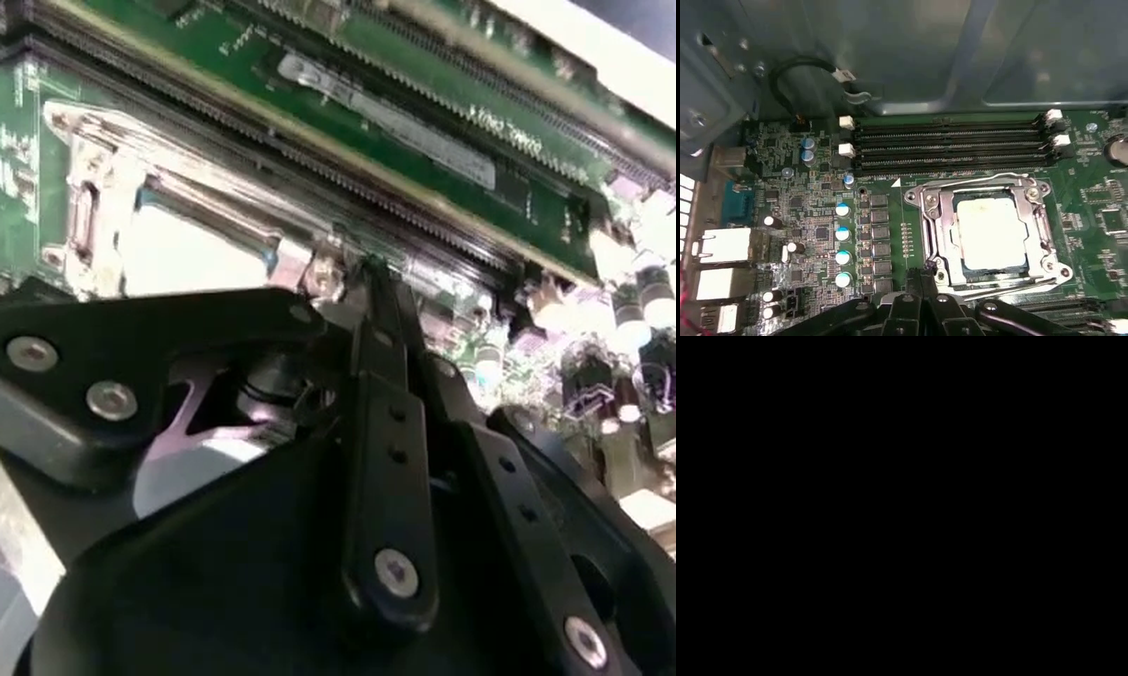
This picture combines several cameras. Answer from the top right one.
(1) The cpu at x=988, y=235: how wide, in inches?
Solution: Approx. 1.8 inches
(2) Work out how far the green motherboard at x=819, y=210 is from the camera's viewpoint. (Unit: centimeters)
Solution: Approx. 18.2 centimeters
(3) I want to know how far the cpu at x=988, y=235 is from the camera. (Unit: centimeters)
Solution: Approx. 17.6 centimeters
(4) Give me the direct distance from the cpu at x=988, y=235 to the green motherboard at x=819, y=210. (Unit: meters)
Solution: Approx. 0.110 meters
